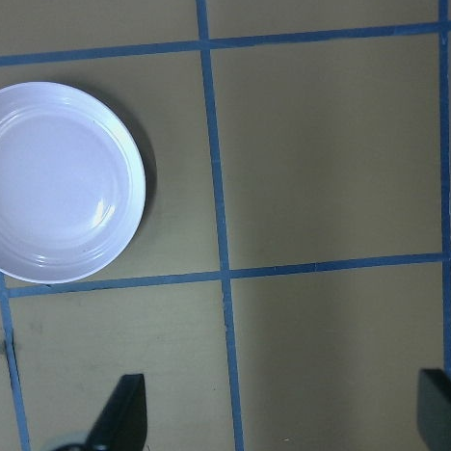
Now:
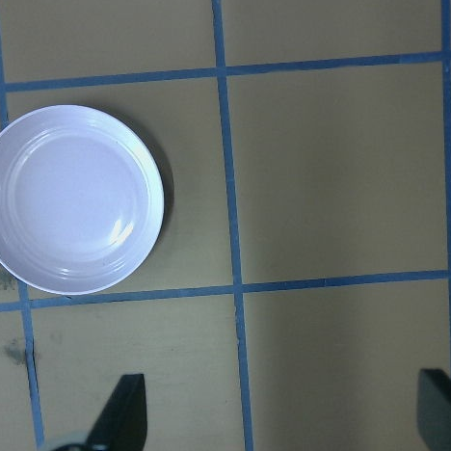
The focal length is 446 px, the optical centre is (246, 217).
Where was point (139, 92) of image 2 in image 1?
[117, 67]
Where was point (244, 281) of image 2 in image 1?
[231, 267]
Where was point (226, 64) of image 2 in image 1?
[210, 36]
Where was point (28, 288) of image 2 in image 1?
[4, 277]
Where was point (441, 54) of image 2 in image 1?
[438, 25]
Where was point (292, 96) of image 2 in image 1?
[280, 71]
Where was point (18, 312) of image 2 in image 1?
out of view
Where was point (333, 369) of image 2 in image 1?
[324, 355]
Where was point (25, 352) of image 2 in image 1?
[4, 342]
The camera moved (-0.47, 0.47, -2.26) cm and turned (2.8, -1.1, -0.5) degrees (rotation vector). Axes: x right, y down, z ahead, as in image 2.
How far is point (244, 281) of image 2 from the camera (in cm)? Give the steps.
In image 1: (231, 267)
Lens distortion: small
With the camera's turn undone = (231, 267) rotated by (-2.8, 1.1, 0.5) degrees = (239, 289)
Disparity in y = 289 − 281 = 8 px, too small to triangulate
Estimated depth ≈ 50.2 cm
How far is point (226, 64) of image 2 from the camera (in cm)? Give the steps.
In image 1: (210, 36)
Lens distortion: small
With the camera's turn undone = (210, 36) rotated by (-2.8, 1.1, 0.5) degrees = (221, 61)
Disparity in x = 221 − 226 = -5 px, too small to triangulate
Estimated depth ≈ 48.3 cm
